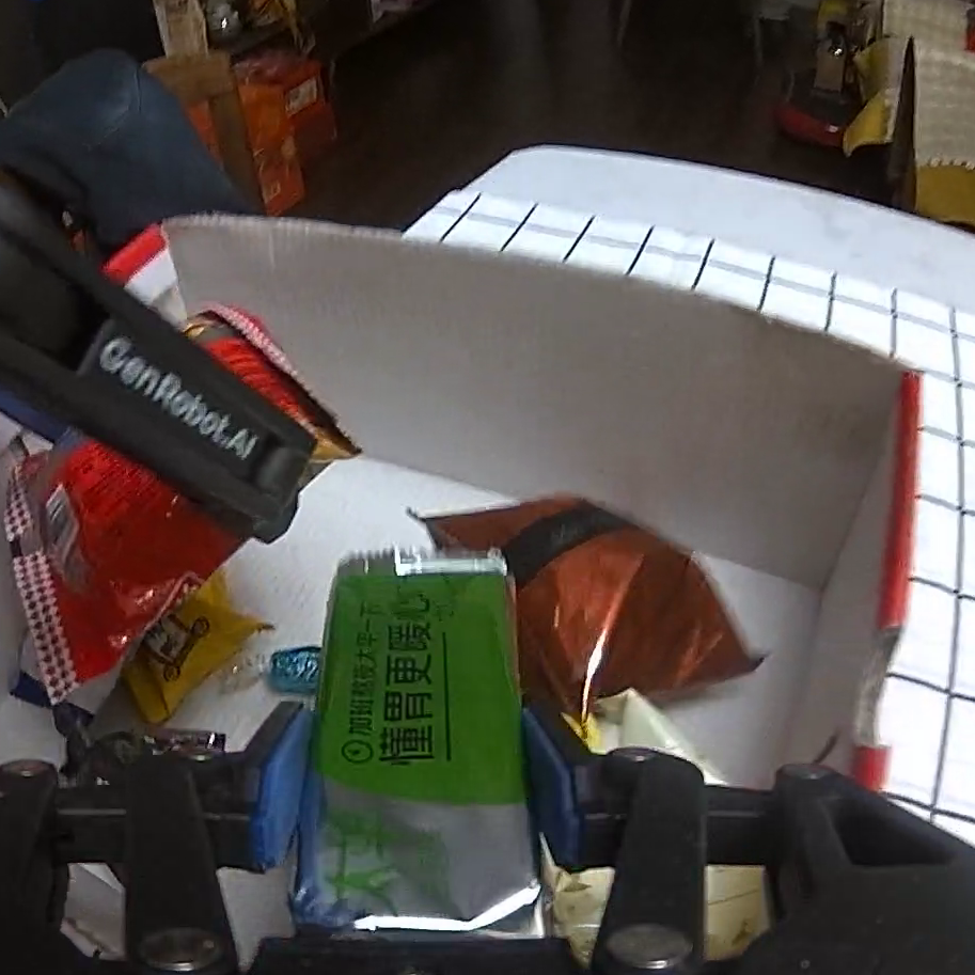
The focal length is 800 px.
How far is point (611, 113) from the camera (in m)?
2.30
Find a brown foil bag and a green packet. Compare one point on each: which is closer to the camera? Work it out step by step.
Brown foil bag: at (615, 609), depth ~ 20.9 cm
Green packet: at (413, 821), depth ~ 10.9 cm
Depths: 10.9 < 20.9
Closer: green packet
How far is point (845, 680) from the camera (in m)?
0.17
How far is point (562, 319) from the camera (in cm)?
24.1
